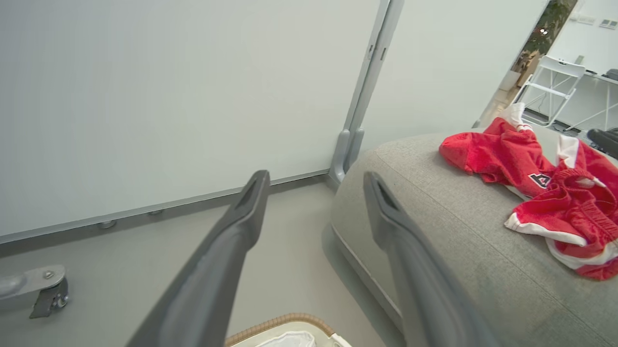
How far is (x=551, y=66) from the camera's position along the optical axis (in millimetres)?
2673

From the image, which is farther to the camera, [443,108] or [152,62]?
[443,108]

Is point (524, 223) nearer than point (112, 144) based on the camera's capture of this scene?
Yes

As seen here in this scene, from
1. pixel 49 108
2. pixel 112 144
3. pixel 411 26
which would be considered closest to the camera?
pixel 49 108

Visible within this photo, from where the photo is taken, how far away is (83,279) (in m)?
0.460

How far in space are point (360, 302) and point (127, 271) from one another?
52.9 centimetres

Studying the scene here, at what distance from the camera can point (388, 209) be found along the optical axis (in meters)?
0.086

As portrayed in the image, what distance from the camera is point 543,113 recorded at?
289.8 centimetres

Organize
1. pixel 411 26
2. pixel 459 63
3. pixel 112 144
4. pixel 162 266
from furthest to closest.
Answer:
pixel 459 63 > pixel 411 26 > pixel 162 266 > pixel 112 144

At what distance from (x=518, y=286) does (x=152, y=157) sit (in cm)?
66.5

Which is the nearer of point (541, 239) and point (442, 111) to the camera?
point (541, 239)

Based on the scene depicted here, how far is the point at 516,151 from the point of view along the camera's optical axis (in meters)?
0.368

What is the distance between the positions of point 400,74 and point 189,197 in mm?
738

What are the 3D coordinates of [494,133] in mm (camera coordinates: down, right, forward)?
(-60, 349, 436)

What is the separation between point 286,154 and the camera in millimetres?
707

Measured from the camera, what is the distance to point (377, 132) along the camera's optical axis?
2.923 ft

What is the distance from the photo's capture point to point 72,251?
498 mm

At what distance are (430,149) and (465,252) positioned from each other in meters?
0.226

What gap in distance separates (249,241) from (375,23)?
700 mm

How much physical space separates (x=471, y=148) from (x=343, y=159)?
1.510 ft

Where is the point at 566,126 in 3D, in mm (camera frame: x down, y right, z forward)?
(-479, 3185, 2772)

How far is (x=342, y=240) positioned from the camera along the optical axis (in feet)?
1.791

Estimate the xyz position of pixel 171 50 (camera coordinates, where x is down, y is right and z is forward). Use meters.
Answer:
(-0.205, -0.247, 0.410)
